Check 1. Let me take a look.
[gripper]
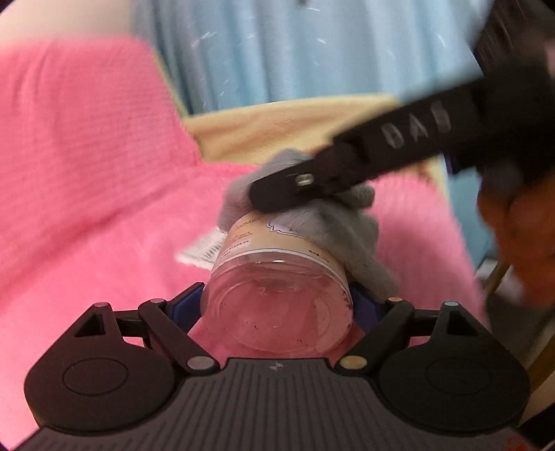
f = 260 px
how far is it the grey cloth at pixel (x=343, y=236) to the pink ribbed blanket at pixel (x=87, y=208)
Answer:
0.380 metres
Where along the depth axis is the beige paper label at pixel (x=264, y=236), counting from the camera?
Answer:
0.118 metres
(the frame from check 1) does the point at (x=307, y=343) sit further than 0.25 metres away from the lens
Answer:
no
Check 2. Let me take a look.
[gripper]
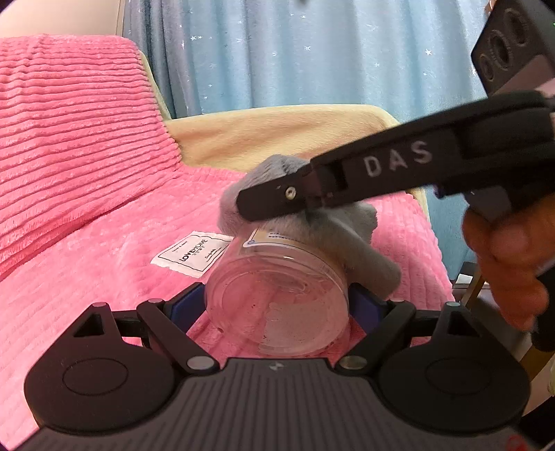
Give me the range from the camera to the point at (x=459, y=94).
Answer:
0.479 metres
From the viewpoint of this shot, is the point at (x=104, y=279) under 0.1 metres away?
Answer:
no
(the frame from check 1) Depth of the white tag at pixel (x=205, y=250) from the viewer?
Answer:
0.266 metres
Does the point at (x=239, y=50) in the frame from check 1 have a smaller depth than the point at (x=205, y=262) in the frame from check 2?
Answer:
no
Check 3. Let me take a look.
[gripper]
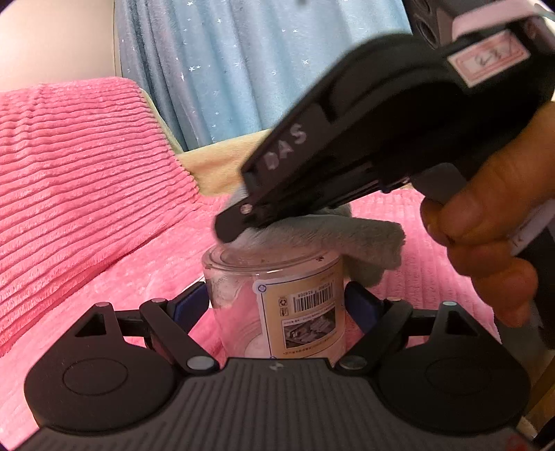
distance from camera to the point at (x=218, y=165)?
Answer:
0.557 metres
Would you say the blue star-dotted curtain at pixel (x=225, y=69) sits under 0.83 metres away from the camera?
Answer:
yes
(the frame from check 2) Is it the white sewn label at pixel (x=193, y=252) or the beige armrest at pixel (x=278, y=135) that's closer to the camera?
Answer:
the white sewn label
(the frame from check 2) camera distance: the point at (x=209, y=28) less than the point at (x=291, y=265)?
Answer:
no
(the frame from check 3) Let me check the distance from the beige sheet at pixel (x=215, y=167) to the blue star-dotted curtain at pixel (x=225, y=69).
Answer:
0.282 metres
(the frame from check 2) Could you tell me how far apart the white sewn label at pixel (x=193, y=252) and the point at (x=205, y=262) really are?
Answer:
0.027 metres
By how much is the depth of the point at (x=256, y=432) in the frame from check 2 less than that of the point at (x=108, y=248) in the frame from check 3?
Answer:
0.323 metres
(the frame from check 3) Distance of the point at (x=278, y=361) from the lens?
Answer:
0.062 metres
